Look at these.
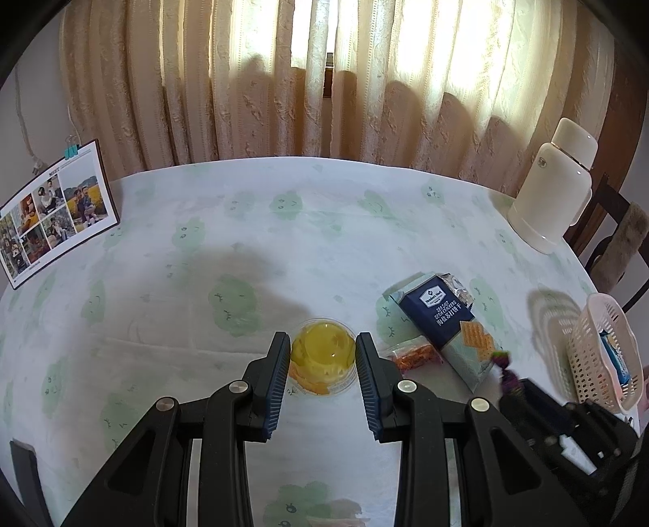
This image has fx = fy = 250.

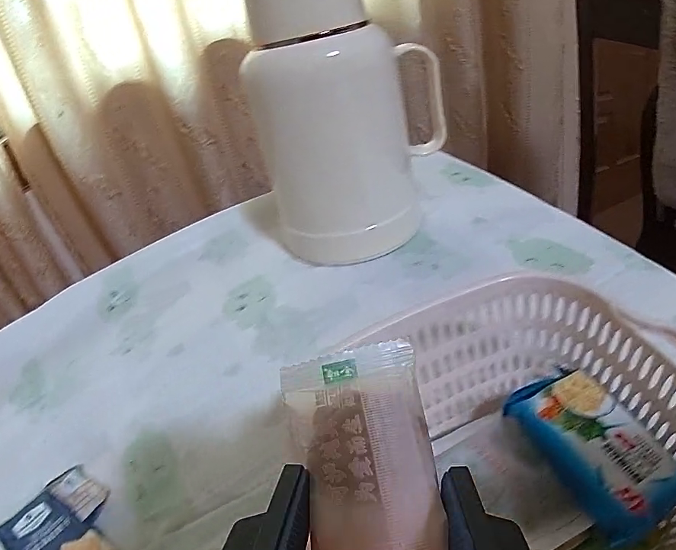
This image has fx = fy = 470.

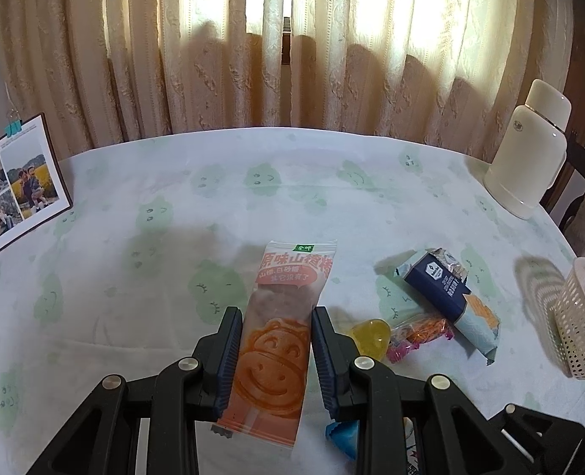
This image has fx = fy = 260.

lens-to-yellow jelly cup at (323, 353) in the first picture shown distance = 9.8 centimeters
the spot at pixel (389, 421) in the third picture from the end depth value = 6.8 centimeters
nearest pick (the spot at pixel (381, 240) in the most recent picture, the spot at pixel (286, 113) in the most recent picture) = The spot at pixel (381, 240) in the most recent picture
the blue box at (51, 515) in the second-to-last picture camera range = 22.2 centimeters
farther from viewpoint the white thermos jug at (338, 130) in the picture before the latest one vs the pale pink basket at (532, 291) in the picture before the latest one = The white thermos jug
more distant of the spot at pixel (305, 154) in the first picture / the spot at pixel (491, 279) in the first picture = The spot at pixel (305, 154) in the first picture
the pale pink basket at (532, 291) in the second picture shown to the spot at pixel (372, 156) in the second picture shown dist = 17.5 centimeters
